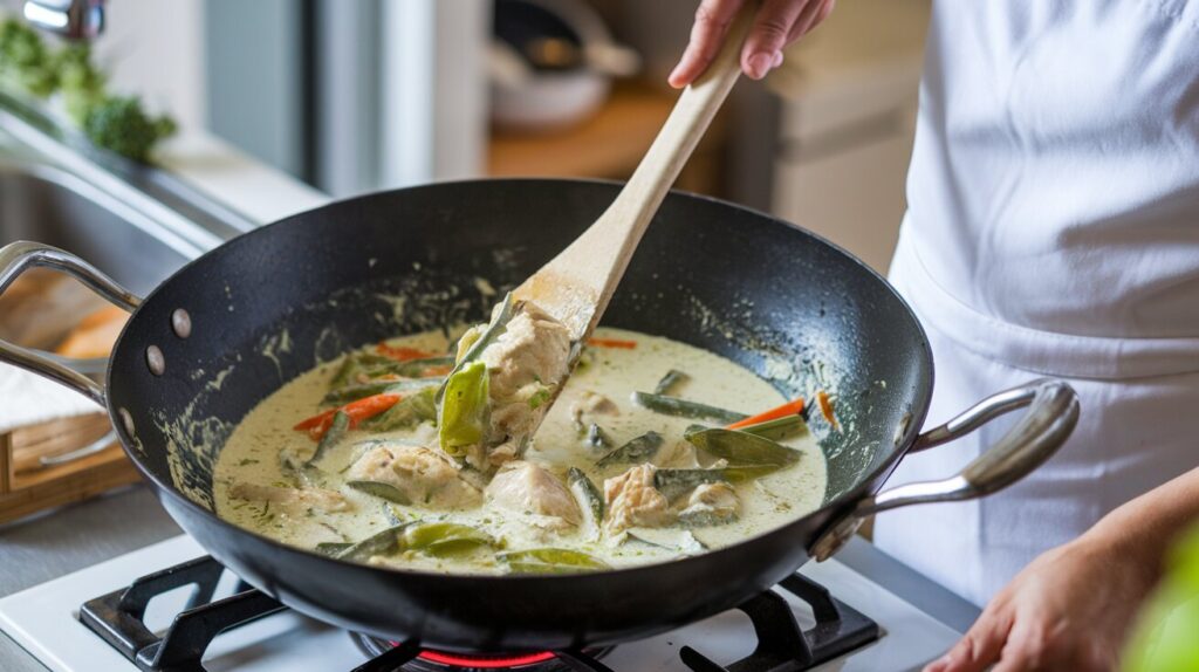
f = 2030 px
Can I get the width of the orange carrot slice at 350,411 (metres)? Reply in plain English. The orange carrot slice at 350,411 measures 0.01m across.
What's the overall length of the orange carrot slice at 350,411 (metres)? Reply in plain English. The object referred to as the orange carrot slice at 350,411 is roughly 0.05m long.
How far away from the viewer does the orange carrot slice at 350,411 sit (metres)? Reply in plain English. The z-distance from the camera to the orange carrot slice at 350,411 is 0.90m.
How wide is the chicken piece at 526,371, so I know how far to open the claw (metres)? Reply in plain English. The real-world width of the chicken piece at 526,371 is close to 0.04m.
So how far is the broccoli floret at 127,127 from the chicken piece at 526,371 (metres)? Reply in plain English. Between the broccoli floret at 127,127 and the chicken piece at 526,371, the distance is 0.40m.
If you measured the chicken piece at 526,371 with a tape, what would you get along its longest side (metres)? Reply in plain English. The estimated length of the chicken piece at 526,371 is 0.06m.
